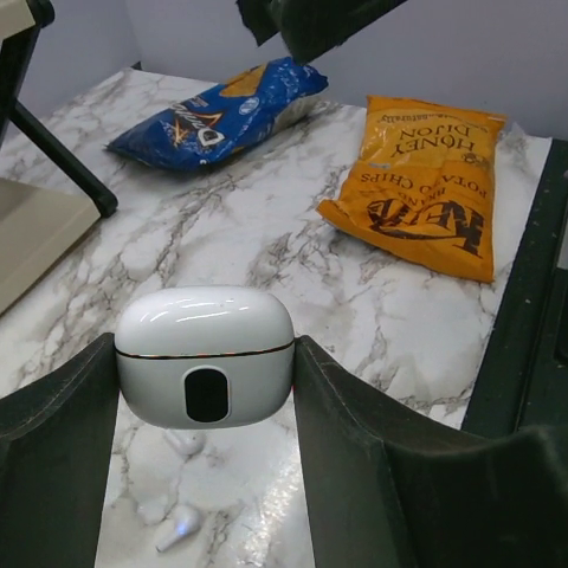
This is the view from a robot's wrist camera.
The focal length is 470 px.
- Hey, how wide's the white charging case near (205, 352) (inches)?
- 2.0 inches.
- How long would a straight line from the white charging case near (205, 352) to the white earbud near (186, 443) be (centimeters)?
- 23.2 centimeters.
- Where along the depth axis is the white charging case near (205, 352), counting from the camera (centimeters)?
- 12.8 centimeters.
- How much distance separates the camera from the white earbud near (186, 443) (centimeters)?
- 33.9 centimeters.
